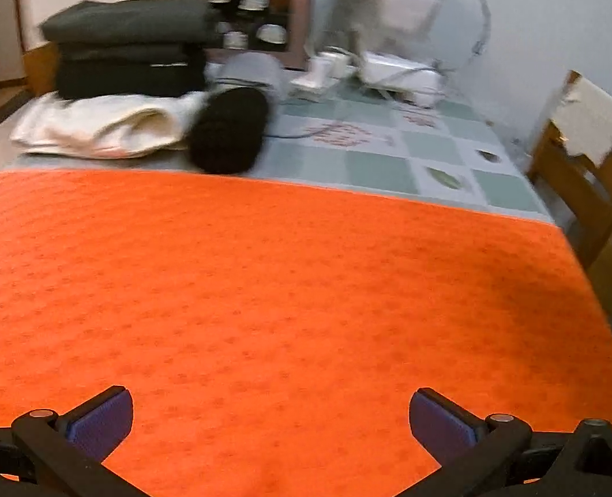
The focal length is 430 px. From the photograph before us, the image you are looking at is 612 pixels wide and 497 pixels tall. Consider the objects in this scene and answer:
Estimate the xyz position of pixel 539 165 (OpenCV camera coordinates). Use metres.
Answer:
(0.694, -0.259, 1.144)

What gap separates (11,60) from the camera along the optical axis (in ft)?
9.144

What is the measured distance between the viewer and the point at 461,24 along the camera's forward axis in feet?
3.387

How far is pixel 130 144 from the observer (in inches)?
20.30

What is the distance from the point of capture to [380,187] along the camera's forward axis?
0.553 metres

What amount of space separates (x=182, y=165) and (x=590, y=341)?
20.88 inches

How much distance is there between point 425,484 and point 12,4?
3957 millimetres

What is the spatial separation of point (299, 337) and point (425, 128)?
0.520m

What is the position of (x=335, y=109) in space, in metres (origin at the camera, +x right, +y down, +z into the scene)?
(0.054, -0.247, 0.743)

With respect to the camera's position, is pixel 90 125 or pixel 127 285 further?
pixel 90 125

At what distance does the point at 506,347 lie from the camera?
367mm

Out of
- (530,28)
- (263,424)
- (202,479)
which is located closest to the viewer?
(202,479)

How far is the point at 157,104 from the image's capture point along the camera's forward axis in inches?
20.18

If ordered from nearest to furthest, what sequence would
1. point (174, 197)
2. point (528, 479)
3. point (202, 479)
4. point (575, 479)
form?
point (575, 479) → point (528, 479) → point (202, 479) → point (174, 197)

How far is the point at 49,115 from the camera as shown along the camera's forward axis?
560 mm

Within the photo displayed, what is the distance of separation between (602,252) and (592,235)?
141 mm

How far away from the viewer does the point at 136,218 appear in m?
0.450

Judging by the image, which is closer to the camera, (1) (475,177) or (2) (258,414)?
(2) (258,414)

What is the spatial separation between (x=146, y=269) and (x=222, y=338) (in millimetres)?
110

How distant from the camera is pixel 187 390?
0.993ft

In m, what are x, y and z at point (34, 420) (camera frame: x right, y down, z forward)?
(-0.062, 0.039, 0.080)

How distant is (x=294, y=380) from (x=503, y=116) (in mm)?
1183

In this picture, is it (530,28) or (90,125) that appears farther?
(530,28)
